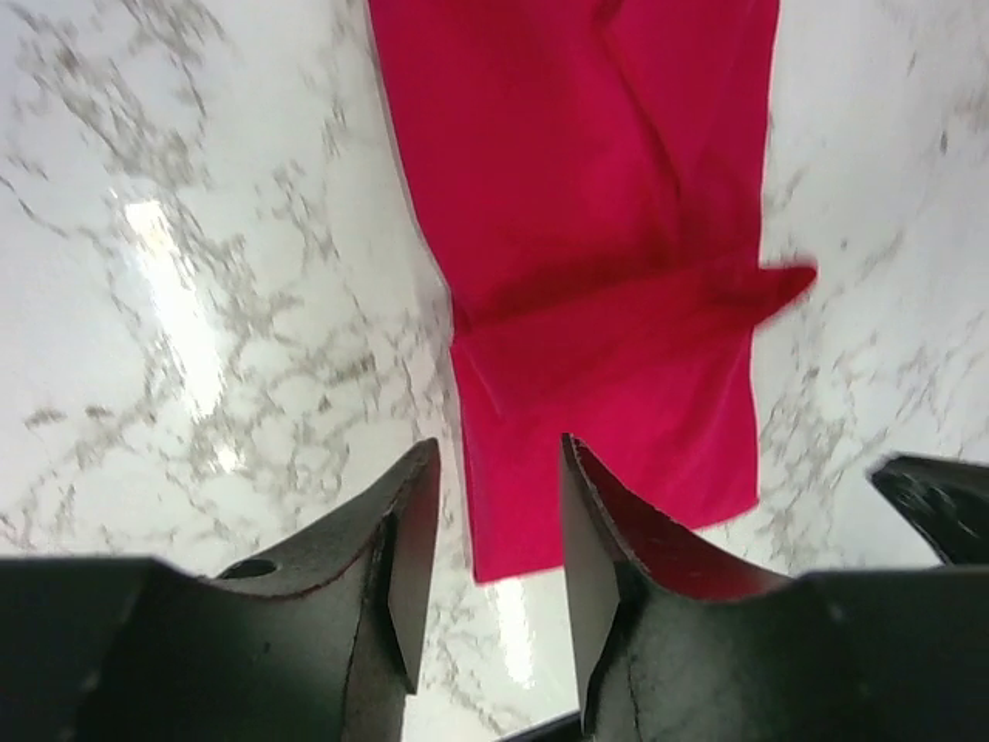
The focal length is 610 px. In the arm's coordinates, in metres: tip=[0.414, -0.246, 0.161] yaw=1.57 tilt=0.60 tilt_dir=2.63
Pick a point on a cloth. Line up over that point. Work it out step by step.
Cloth: pixel (581, 138)
Spot straight below the gripper: (398, 308)
Offset right in the picture ~ 0.080 m
Offset up in the picture ~ 0.072 m
Picture right, in the arm's axes = (cos(yaw), sin(yaw)) = (cos(1.57), sin(1.57)) = (0.001, 1.000)
Picture up, in the arm's axes = (-sin(yaw), cos(yaw)) = (-1.000, 0.001)
Move = offset right * picture right + offset up * picture up = 0.080 * (0.001, 1.000) + 0.072 * (-1.000, 0.001) = (-0.072, 0.080) m
Goal = tip + move = (0.414, -0.246) + (-0.072, 0.080) = (0.342, -0.166) m
Distance to move = sqrt((-0.072)**2 + 0.080**2) = 0.108 m
Lined up before the move (within 0.02 m)? 0.108 >= 0.02, so no
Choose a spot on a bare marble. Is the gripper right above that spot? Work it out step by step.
Bare marble: pixel (224, 320)
Spot straight below the gripper: (398, 308)
Offset right in the picture ~ -0.075 m
Offset up in the picture ~ 0.001 m
Picture right, in the arm's axes = (cos(yaw), sin(yaw)) = (cos(1.57), sin(1.57)) = (0.001, 1.000)
Picture up, in the arm's axes = (-sin(yaw), cos(yaw)) = (-1.000, 0.001)
Move = offset right * picture right + offset up * picture up = -0.075 * (0.001, 1.000) + 0.001 * (-1.000, 0.001) = (-0.001, -0.075) m
Goal = tip + move = (0.414, -0.246) + (-0.001, -0.075) = (0.413, -0.321) m
Distance to move = sqrt((-0.001)**2 + (-0.075)**2) = 0.075 m
Lined up (within 0.02 m)? 0.075 >= 0.02, so no
